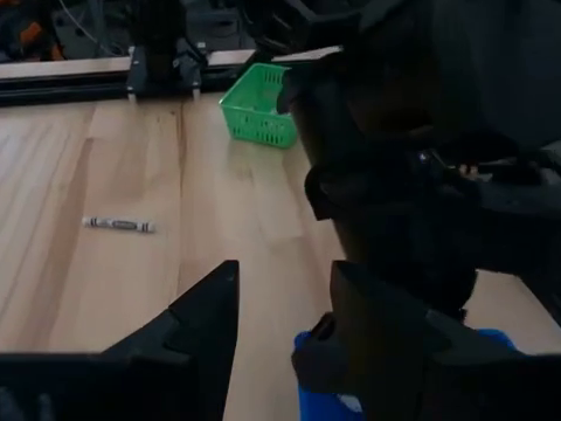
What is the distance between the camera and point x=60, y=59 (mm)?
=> Roughly 1992 mm from the viewpoint.
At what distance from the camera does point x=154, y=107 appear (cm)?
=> About 61.4 cm.
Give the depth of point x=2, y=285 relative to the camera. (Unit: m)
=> Looks like 0.348 m.
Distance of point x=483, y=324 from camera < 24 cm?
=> no
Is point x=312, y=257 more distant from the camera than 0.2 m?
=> yes
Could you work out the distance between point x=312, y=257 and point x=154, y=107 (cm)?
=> Around 39.3 cm, point to point.
